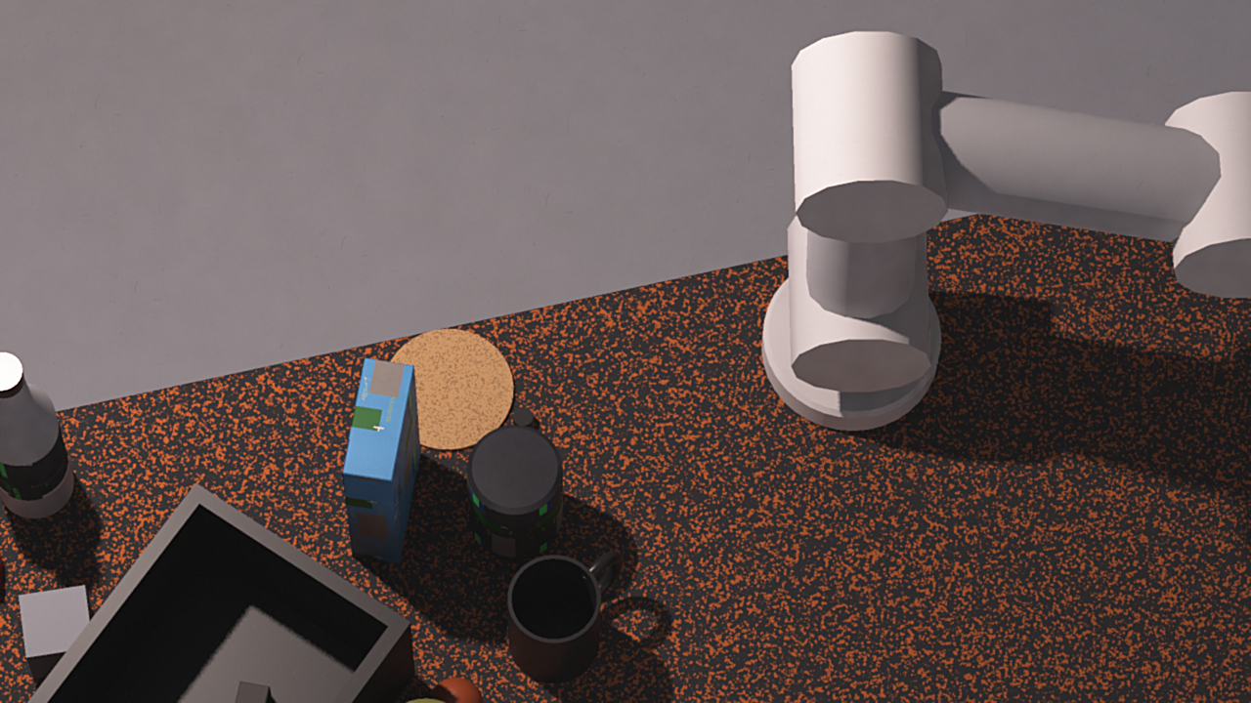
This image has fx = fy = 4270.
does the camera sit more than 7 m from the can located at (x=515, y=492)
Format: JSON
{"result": false}
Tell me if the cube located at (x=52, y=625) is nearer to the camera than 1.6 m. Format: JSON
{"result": false}
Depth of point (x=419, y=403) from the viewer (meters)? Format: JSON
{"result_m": 3.42}
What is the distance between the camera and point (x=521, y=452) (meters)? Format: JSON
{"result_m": 3.29}
